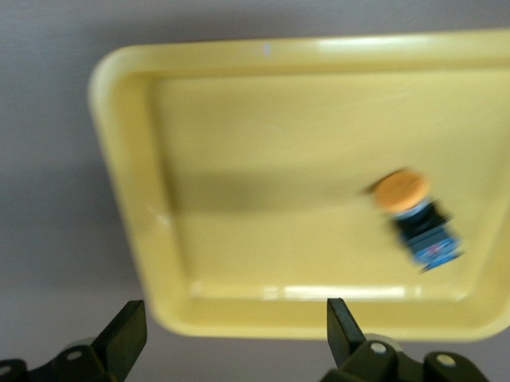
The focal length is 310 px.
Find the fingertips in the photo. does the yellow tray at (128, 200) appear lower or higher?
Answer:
higher
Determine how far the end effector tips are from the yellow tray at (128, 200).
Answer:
12 centimetres
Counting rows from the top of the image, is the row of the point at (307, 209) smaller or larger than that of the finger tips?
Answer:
smaller
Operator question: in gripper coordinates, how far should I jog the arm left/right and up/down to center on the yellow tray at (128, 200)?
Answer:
left: 9 centimetres, up: 5 centimetres
